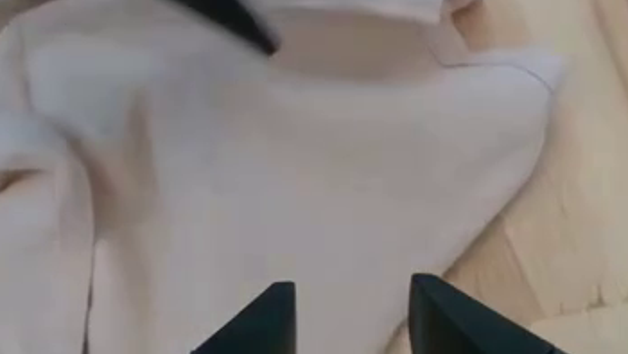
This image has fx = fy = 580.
how far sideways is the cloth at (83, 169) from the tool tip
Give it in cm.
Answer: left 10.5 centimeters
